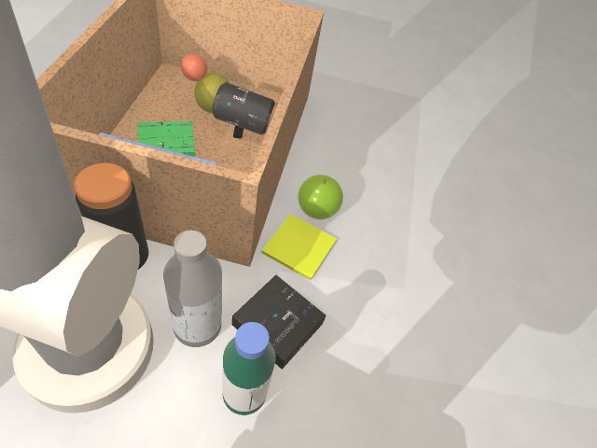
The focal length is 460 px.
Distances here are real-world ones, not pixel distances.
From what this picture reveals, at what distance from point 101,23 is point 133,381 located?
485mm

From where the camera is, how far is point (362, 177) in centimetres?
77.2

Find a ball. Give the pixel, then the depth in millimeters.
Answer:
(194,67), 737 millimeters

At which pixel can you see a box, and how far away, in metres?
[282,317], 0.568 metres

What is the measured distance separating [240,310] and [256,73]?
1.575 feet

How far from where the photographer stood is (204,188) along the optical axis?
0.53 meters

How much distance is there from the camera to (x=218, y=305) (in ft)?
1.68

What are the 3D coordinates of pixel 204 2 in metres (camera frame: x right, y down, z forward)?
(-0.157, -0.370, 0.767)

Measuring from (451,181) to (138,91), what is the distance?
57.0 centimetres

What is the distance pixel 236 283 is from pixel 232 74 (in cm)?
43.9

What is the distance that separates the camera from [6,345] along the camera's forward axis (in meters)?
0.53

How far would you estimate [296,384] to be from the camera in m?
0.55

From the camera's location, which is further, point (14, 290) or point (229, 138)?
point (229, 138)

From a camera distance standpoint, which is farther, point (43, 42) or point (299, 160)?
point (43, 42)

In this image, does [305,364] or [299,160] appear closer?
[305,364]

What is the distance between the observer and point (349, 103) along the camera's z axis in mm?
889

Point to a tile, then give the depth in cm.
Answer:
(299,246), 66.2 cm

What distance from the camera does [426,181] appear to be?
78.8 centimetres

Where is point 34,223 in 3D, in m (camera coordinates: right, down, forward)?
(-0.175, 0.000, 0.304)

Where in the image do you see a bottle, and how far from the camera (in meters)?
(247,369), 0.423 meters

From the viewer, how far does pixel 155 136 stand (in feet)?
2.37
